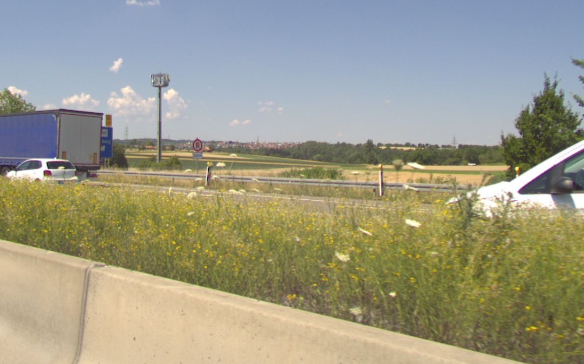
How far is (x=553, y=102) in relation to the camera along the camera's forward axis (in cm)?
2246

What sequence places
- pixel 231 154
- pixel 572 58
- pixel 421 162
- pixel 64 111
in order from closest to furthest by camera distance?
pixel 421 162, pixel 231 154, pixel 572 58, pixel 64 111

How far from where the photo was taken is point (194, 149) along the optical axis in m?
30.9

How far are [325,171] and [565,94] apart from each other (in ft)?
39.4

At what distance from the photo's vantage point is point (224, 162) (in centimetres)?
424

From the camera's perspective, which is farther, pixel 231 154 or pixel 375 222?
pixel 375 222

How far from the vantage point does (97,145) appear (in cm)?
2602

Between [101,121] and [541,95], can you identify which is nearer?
[541,95]

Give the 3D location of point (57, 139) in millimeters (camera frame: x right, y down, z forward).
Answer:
(-11621, -2035, 25228)

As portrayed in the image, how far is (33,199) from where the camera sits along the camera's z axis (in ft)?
20.3

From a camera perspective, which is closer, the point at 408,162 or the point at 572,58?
the point at 408,162

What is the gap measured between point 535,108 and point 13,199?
70.4 feet

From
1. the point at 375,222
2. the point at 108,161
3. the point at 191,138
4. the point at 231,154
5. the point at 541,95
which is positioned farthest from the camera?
the point at 191,138

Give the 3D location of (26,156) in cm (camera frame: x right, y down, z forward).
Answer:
(-1412, -130, 2700)

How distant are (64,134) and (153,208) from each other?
11.3 meters

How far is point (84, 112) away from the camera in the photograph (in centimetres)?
2539

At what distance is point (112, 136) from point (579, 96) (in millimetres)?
20882

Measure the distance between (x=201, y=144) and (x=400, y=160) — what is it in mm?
29206

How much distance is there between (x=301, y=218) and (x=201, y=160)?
18170 mm

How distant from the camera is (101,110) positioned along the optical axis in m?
26.0

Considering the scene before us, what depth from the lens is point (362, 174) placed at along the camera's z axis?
4.23 metres

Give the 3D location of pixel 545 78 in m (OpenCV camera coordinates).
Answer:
(10.53, -4.27, 23.14)

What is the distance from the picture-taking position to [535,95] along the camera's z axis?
74.4ft
